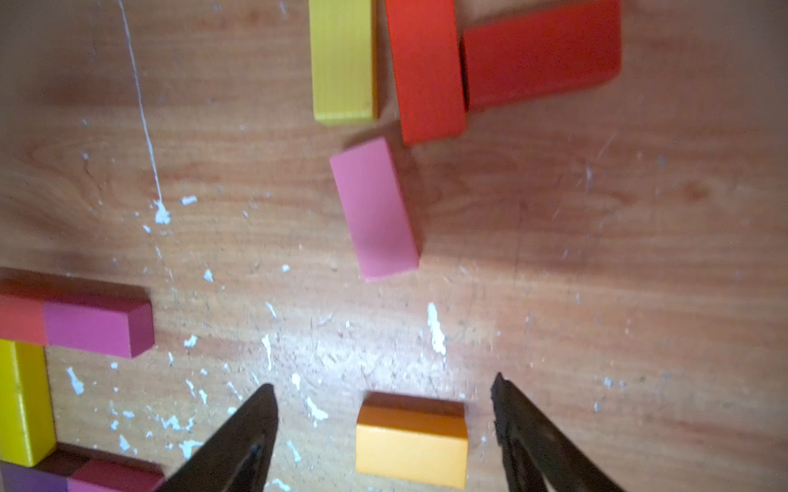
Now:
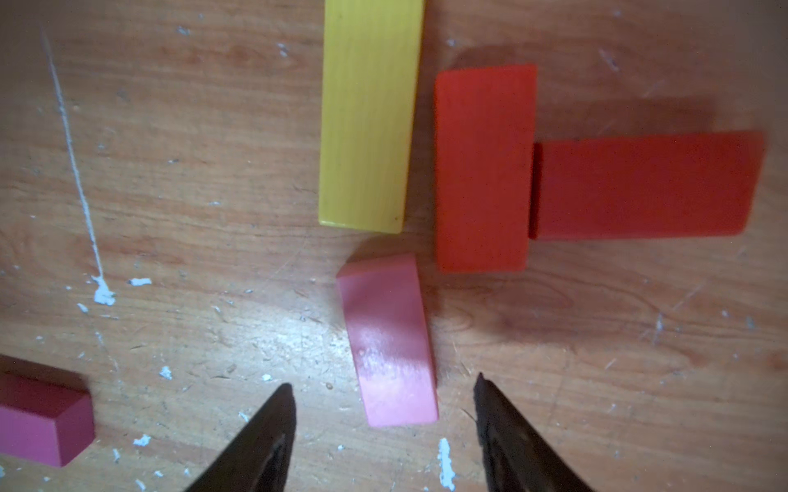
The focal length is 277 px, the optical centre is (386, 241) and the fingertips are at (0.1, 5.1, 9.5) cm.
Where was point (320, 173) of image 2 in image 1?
[312, 78]
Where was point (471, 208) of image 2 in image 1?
[419, 83]
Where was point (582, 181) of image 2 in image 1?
[495, 52]
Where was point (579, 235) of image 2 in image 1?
[501, 97]
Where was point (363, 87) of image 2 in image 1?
[337, 12]
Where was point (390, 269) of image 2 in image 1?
[367, 144]
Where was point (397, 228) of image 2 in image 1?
[369, 111]
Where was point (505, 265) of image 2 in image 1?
[452, 129]
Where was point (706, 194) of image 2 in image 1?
[587, 45]
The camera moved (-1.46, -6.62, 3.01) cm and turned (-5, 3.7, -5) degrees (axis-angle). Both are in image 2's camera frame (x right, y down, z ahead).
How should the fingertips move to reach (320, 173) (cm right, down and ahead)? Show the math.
In image 1: (312, 78)
Lens distortion: small, but non-square pixels can throw off triangulation
Estimated depth: about 9.6 cm
Right of the camera = (x - centre x) * depth / focal length = (320 - 386) * 9.6 / 277 = -2.3 cm
Down from the camera = (y - centre y) * depth / focal length = (173 - 241) * 9.6 / 277 = -2.4 cm
Offset = (right, down, depth) - fingertips = (-2.3, -2.4, 9.6) - (0.1, 5.1, 9.5) = (-2.4, -7.5, 0.1) cm
If I closed now, would that point be between the fingertips? no
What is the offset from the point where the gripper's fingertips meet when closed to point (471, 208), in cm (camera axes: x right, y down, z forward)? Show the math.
In image 1: (419, 83)
Lens distortion: small, but non-square pixels can throw off triangulation
Estimated depth: about 9.1 cm
Right of the camera = (x - centre x) * depth / focal length = (471 - 386) * 9.1 / 277 = 2.8 cm
Down from the camera = (y - centre y) * depth / focal length = (208 - 241) * 9.1 / 277 = -1.1 cm
Offset = (right, down, depth) - fingertips = (2.8, -1.1, 9.1) - (0.1, 5.1, 9.5) = (2.7, -6.2, -0.4) cm
If I closed now, would that point be between the fingertips? no
